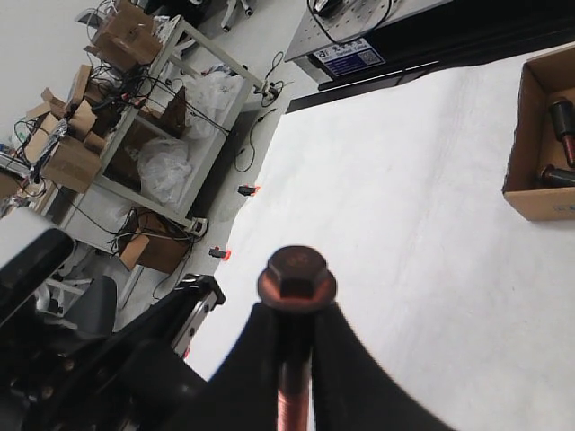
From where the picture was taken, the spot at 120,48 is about 2.2 meters away.
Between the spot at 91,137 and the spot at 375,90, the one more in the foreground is the spot at 375,90.
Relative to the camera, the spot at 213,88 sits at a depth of 2.6 meters.
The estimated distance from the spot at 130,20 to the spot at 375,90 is 1.9 meters.
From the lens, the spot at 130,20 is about 2.2 meters away.
